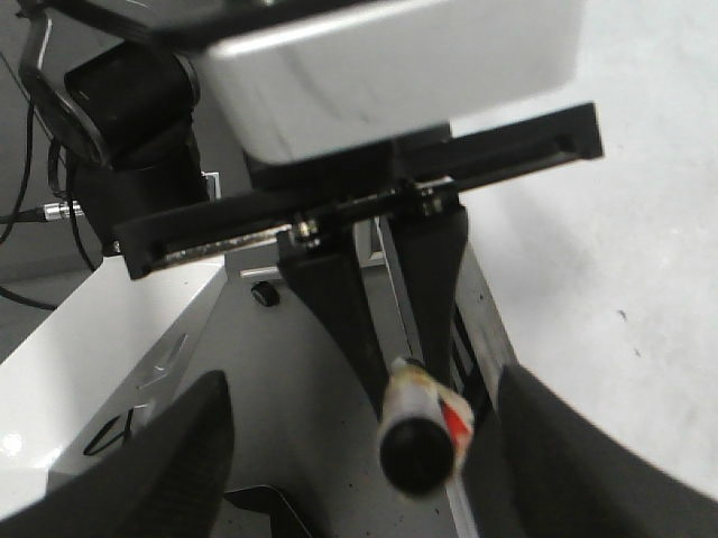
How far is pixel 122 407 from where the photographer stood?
47.7 centimetres

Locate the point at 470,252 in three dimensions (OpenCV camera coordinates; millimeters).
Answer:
(62, -3, 320)

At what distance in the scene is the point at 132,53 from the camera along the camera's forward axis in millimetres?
358

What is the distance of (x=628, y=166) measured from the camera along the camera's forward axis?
262mm

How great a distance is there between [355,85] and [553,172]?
0.734 feet

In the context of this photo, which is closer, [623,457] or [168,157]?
[623,457]

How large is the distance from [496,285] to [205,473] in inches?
8.73

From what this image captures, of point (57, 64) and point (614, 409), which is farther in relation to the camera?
point (57, 64)

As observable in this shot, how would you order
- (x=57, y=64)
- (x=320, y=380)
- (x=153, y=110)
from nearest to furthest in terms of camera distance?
1. (x=57, y=64)
2. (x=153, y=110)
3. (x=320, y=380)

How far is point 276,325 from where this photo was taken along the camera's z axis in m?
1.349

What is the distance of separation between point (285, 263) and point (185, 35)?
9.0cm

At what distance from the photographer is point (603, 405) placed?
0.778 feet

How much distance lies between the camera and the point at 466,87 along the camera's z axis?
0.101 m

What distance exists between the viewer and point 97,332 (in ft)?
1.511

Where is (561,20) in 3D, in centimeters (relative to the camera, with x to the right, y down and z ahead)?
(3.5, -4.2, 9.9)

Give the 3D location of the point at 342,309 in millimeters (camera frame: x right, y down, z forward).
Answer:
(-7, 17, 177)

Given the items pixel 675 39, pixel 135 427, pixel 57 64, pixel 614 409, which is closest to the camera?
pixel 614 409

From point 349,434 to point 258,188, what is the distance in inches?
42.58

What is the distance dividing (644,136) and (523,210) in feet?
0.220

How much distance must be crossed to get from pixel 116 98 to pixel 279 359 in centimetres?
101.1

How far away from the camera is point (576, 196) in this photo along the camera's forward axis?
278mm

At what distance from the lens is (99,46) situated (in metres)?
0.349

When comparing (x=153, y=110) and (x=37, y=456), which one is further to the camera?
(x=37, y=456)
